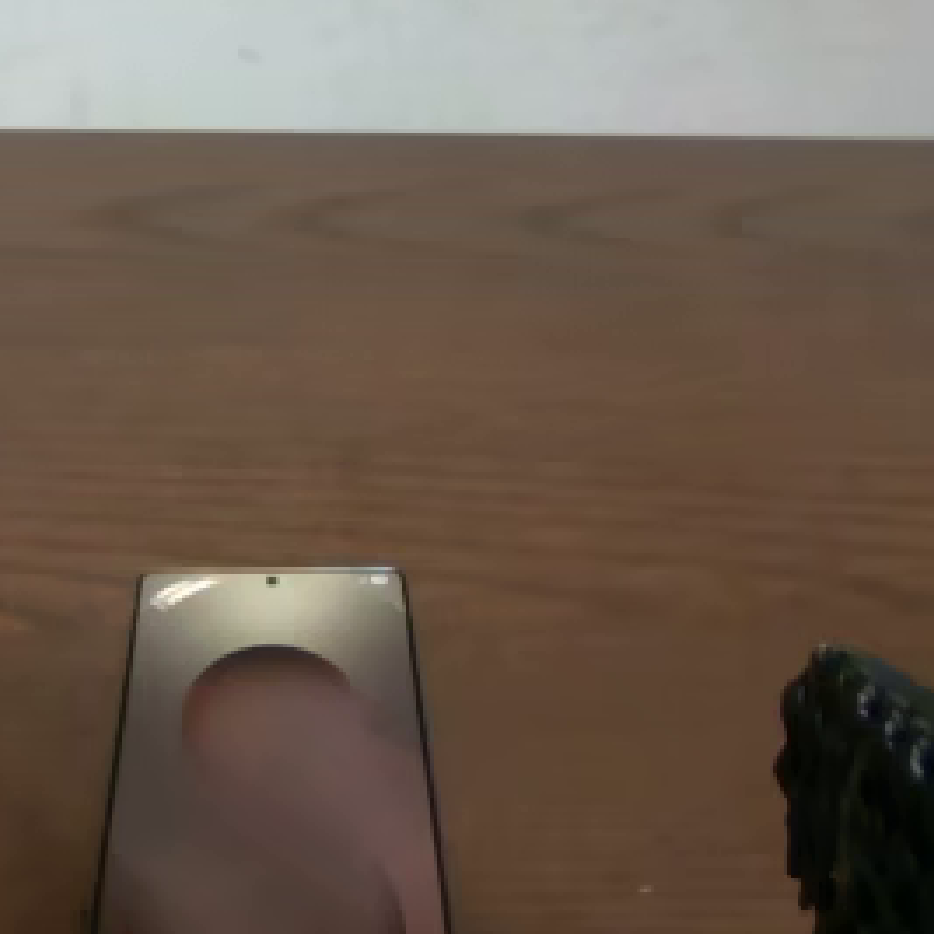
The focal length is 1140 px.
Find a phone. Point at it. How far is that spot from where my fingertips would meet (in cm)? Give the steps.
Where the fingertips would meet: pixel (292, 711), depth ≈ 9.5 cm
Phone: pixel (274, 834), depth ≈ 26.7 cm
Ahead = object depth - fingertip depth = 26.7 - 9.5 = 17.2 cm
Right of the fingertips ≈ -0.6 cm
Down from the fingertips ≈ 9.0 cm
Distance = √(ahead² + right² + down²) = √(17.2² + (-0.6)² + 9.0²) = 19.4 cm
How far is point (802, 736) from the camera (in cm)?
9.4
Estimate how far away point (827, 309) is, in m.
0.485
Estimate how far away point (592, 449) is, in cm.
39.7
